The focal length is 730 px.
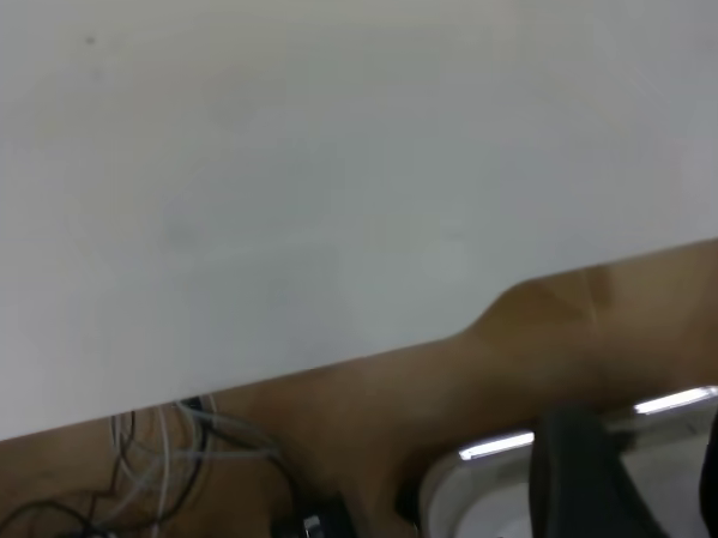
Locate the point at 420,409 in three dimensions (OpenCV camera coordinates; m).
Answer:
(0.047, 0.107, 0.558)

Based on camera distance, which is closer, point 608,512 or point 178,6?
point 608,512

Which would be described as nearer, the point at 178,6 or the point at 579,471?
the point at 579,471

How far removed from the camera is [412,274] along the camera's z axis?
0.471m

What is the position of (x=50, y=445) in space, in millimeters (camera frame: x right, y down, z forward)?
(-217, 124, 524)

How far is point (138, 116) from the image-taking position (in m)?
0.477

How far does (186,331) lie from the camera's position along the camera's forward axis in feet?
1.520

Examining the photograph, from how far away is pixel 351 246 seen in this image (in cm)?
47.2

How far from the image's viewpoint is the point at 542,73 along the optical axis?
19.19 inches

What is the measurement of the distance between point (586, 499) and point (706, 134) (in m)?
0.456

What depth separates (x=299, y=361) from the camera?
463mm

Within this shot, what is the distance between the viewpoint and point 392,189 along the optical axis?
0.477m

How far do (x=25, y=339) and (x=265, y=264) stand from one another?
15.3cm

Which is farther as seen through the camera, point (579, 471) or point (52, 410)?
point (52, 410)

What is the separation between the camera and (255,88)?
18.95 inches

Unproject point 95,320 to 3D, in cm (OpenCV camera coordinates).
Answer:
(-16.4, 3.2, 46.3)

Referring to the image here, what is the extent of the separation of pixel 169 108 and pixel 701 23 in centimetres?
35.6

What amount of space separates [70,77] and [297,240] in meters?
0.179

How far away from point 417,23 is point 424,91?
1.81 inches

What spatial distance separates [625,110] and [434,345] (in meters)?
0.209

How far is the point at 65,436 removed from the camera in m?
0.522
